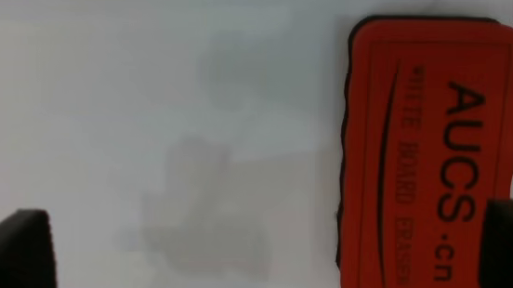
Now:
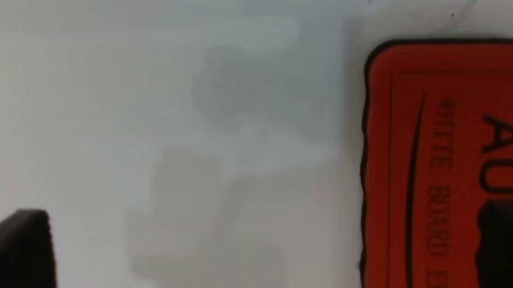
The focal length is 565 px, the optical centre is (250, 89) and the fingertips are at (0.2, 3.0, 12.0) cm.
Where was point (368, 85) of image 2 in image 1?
[351, 54]
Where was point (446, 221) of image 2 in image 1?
[413, 174]
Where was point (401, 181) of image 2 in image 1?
[376, 140]
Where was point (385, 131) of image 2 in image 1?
[364, 96]
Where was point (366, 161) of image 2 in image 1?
[347, 122]
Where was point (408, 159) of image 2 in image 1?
[383, 120]
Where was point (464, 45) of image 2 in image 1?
[434, 22]
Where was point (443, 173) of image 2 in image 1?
[413, 131]
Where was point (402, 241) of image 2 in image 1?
[375, 191]
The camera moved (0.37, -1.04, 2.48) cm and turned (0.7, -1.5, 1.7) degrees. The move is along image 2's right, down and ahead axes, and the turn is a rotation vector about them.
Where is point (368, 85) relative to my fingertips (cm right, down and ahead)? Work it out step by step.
Same point in image 1: (351, 54)
Lens distortion: small
Without the rotation = (351, 54) rotated by (-0.7, 1.5, -1.7) degrees = (365, 58)
Parallax in y = 58 - 85 = -27 px
Pixels from centre = 58 - 89 = -31 px
Depth = (focal length * move down - pixels from centre * move ahead) / parallax = (565 * (-1.04) - (-31) * 2.48) / (-27) = (-587.6 - (-76.88)) / (-27) = -510.72 / (-27) = 18.9 cm
Right of the camera = (x - centre x) * depth / focal length = (368 - 250) * 18.9 / 565 = 3.9 cm
Down from the camera = (y - centre y) * depth / focal length = (85 - 89) * 18.9 / 565 = -0.1 cm
From the fingertips = (right, down, depth) - fingertips = (3.9, -0.1, 18.9) - (0.2, 3.0, 12.0) = (3.7, -3.1, 6.9) cm
Would the fingertips close on that exact spot? no
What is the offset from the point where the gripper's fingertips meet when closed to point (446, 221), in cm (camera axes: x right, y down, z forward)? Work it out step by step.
Same point in image 1: (413, 174)
Lens distortion: small
Without the rotation = (413, 174) rotated by (-0.7, 1.5, -1.7) degrees = (432, 177)
Parallax in y = 177 - 221 = -44 px
Pixels from centre = 177 - 89 = 88 px
Depth = (focal length * move down - pixels from centre * move ahead) / parallax = (565 * (-1.04) - 88 * 2.48) / (-44) = (-587.6 - 218.24) / (-44) = -805.84 / (-44) = 18.3 cm
Right of the camera = (x - centre x) * depth / focal length = (446 - 250) * 18.3 / 565 = 6.3 cm
Down from the camera = (y - centre y) * depth / focal length = (221 - 89) * 18.3 / 565 = 4.3 cm
From the fingertips = (right, down, depth) - fingertips = (6.3, 4.3, 18.3) - (0.2, 3.0, 12.0) = (6.1, 1.3, 6.3) cm
Would the fingertips close on that exact spot? no
